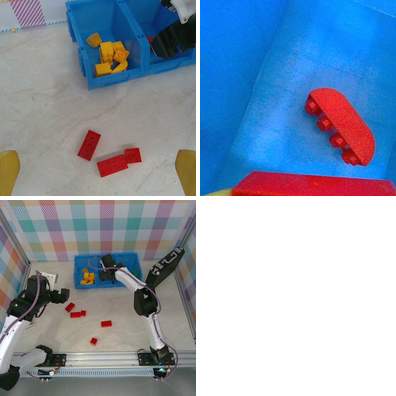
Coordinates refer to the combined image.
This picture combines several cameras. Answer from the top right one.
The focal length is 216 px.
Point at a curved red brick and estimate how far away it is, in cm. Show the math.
Location: (341, 126)
Opposite edges: (314, 90), (370, 162)
Apparent size = sqrt((370 - 314)**2 + (162 - 90)**2) = 91 px
Actual size ~ 6.2 cm
Distance = focal length * actual size / apparent size = 216 * 6.2 / 91 = 14.7 cm
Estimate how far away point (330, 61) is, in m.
0.185
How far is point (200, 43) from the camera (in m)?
0.080
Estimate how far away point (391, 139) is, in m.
0.179
